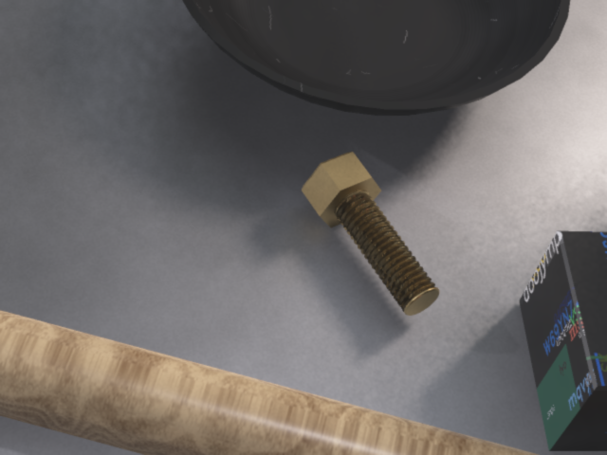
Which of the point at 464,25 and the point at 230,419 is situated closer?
the point at 230,419

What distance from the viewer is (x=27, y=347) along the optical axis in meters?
0.272

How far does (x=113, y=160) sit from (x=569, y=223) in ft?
0.460

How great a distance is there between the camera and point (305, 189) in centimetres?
32.8

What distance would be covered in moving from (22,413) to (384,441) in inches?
3.45

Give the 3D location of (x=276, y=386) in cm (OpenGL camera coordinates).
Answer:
(-0.7, -3.9, -27.9)

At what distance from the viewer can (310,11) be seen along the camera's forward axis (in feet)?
1.246

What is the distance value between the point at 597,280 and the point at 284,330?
8.5 centimetres

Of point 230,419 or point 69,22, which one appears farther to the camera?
point 69,22

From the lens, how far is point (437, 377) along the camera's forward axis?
310 mm

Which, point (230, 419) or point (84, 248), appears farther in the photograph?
point (84, 248)

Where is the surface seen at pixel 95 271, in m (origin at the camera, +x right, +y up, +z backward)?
(-0.058, -0.012, -0.316)

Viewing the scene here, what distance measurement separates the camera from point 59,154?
0.338 meters

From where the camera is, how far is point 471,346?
317 millimetres

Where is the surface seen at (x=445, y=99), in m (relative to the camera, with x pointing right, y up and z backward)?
(0.041, 0.038, -0.330)

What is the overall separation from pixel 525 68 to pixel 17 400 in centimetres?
17.7

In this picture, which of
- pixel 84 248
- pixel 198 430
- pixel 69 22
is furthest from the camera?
pixel 69 22

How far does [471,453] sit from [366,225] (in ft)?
0.253

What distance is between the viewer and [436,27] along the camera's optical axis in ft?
1.256

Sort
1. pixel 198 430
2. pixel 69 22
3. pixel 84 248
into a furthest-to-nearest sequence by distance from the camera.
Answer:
1. pixel 69 22
2. pixel 84 248
3. pixel 198 430

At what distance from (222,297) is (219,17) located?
0.318 feet

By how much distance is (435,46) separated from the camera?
1.239ft

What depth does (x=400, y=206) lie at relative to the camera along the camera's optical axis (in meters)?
0.343
